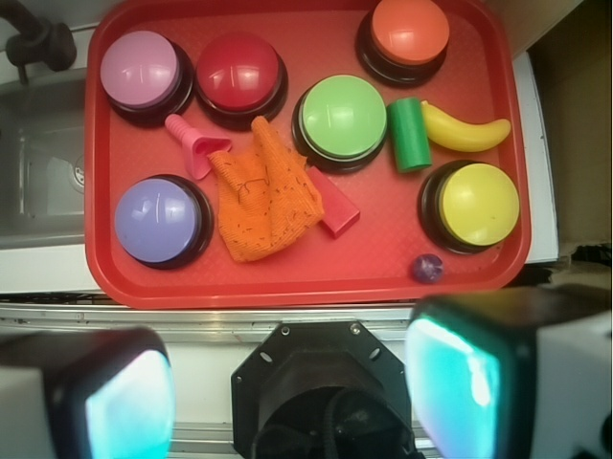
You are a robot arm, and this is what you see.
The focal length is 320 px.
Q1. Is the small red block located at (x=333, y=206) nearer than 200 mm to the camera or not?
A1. no

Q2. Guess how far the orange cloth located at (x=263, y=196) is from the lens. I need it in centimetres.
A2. The depth is 26.6 cm.

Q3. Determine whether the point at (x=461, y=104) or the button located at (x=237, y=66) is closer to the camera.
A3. The nearer one is the button located at (x=237, y=66).

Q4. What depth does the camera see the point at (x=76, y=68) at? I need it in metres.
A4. It's 0.297 m away.

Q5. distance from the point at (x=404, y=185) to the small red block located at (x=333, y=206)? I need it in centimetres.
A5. Somewhere around 7.5 cm.

